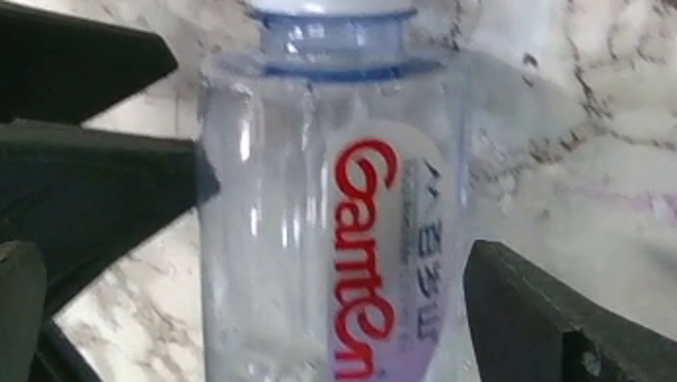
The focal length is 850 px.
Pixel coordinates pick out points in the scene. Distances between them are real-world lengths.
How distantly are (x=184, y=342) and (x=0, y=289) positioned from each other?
7.14 inches

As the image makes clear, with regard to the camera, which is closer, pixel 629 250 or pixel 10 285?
pixel 10 285

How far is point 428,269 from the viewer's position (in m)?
0.16

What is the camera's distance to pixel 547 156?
0.17m

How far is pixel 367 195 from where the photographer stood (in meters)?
0.15

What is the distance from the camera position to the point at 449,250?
16.5cm

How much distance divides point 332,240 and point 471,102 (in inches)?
1.97

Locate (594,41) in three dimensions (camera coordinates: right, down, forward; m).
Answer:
(0.047, -0.028, 0.158)

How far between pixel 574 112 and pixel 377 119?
4.1 centimetres

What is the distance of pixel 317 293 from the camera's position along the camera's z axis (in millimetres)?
155

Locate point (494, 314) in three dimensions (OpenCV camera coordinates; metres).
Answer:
(0.024, 0.019, 0.136)

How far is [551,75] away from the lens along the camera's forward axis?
0.546 feet

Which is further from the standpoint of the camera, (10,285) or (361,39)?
(361,39)

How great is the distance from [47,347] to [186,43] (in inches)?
8.26

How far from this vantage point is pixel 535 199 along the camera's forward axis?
6.91 inches

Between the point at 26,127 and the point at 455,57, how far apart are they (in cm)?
9.0

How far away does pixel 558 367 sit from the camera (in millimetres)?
105

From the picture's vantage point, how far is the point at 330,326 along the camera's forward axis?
0.16 metres

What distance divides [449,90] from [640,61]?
3.4cm

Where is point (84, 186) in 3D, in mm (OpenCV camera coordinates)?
(-52, -1, 172)
